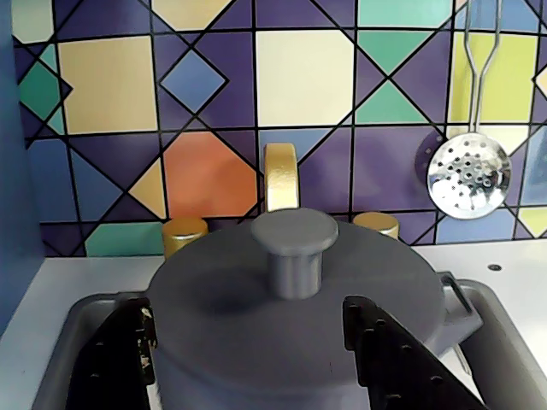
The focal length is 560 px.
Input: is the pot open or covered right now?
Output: it's covered, with the lid sitting on top.
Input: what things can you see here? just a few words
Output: grey lidded pot, sink, gold faucet, slotted skimmer, colourful tiles
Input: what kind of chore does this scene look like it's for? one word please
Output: dishwashing
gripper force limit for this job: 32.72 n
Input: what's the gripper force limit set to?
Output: the gripper force limit is 32.72 n.
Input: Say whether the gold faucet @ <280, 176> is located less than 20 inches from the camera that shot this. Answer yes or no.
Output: Yes
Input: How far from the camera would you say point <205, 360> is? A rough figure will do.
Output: 5 inches
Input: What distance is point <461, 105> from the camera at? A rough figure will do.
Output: 12 inches
